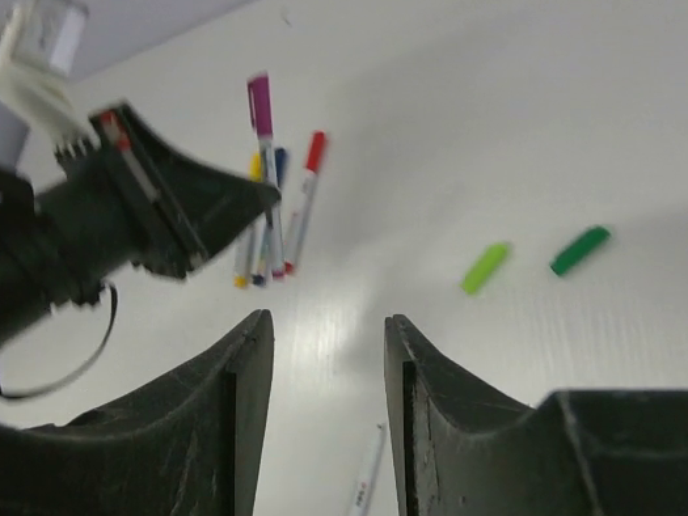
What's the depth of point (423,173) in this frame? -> Around 42.7 cm.
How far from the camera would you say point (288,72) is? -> Around 56.2 cm.
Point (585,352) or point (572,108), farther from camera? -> Point (572,108).
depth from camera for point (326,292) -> Around 42.8 cm.
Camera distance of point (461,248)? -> Around 38.6 cm.
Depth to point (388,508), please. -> Around 33.7 cm.
